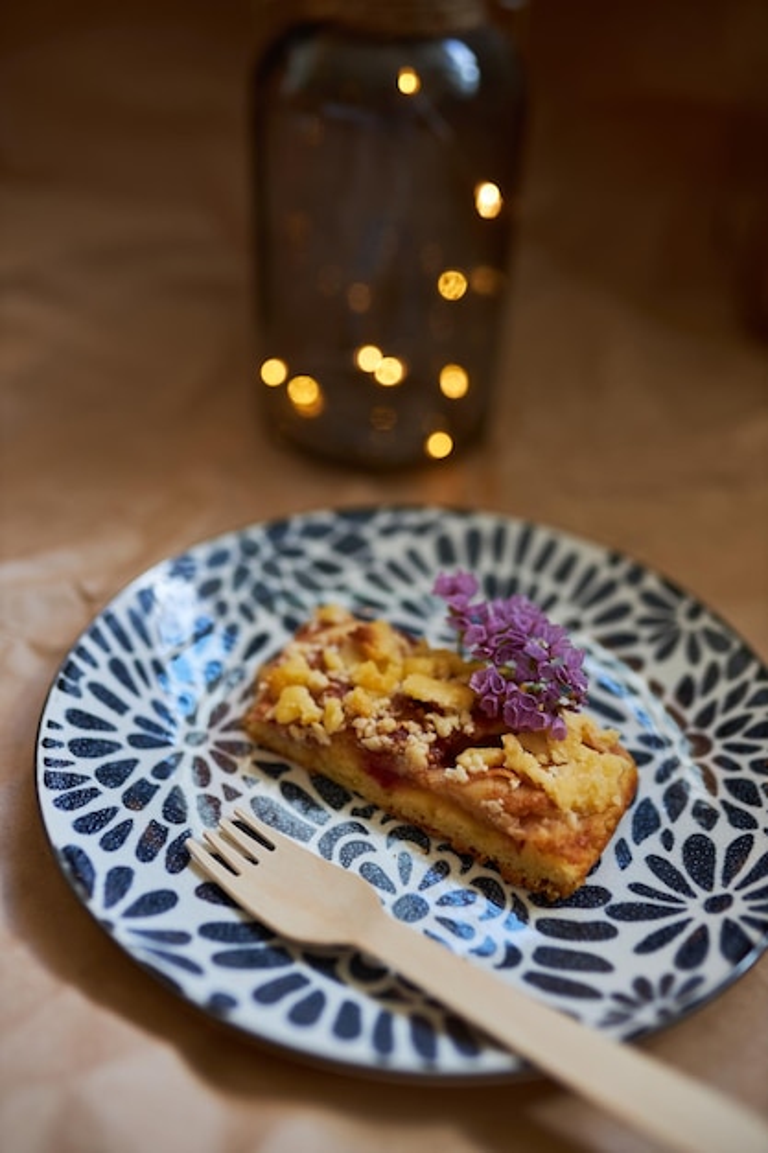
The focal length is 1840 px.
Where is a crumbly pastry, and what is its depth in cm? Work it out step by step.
Location: (441, 750)
Edges: (271, 662), (610, 835)
Size in pixels = √((610 - 271)² + (835 - 662)²) = 381 px
True size ≈ 9.7 cm
Distance = focal length · true size / size in pixels = 1840 · 9.7 / 381 = 46.8 cm
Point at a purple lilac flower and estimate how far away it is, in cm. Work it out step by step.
Location: (516, 656)
Edges: (444, 573), (566, 730)
Size in pixels = √((566 - 444)² + (730 - 573)²) = 199 px
True size ≈ 5.1 cm
Distance = focal length · true size / size in pixels = 1840 · 5.1 / 199 = 47.2 cm
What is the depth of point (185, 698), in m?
0.500
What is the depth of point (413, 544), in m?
0.561
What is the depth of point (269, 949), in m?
0.426
